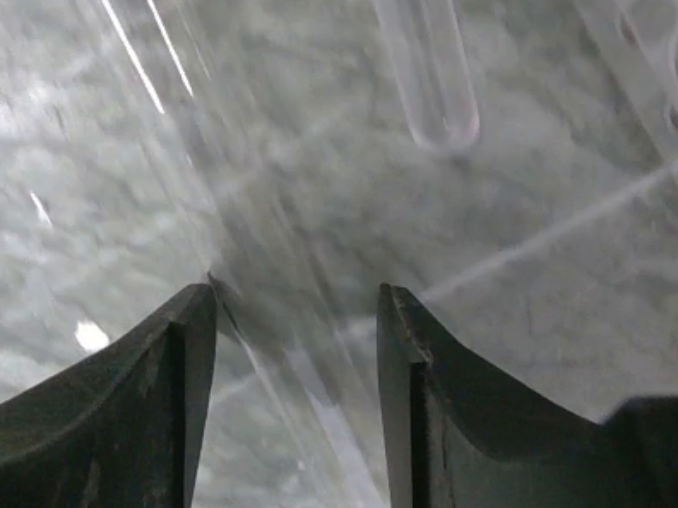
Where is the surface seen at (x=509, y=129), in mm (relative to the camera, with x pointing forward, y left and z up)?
(137, -31, 23)

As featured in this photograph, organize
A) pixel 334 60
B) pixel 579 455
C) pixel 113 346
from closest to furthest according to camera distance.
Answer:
pixel 579 455 → pixel 113 346 → pixel 334 60

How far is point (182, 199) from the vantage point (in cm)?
14.3

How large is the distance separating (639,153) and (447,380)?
0.234 ft

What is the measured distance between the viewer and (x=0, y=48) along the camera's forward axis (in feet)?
0.42

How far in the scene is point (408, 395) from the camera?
100 millimetres

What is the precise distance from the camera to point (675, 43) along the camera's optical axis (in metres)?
0.13

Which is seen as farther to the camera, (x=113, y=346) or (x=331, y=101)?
(x=331, y=101)

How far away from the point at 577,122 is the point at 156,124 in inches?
3.07

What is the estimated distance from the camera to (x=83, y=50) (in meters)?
0.13

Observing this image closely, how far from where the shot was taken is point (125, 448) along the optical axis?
86 millimetres

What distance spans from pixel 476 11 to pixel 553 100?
0.02 metres

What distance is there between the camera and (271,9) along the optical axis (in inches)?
4.99

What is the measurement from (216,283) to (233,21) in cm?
5.2

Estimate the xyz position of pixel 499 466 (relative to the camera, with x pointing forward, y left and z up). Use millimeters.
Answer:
(54, -11, -15)

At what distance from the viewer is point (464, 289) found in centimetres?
15.2

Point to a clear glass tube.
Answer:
[166, 91]

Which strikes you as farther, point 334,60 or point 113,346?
point 334,60
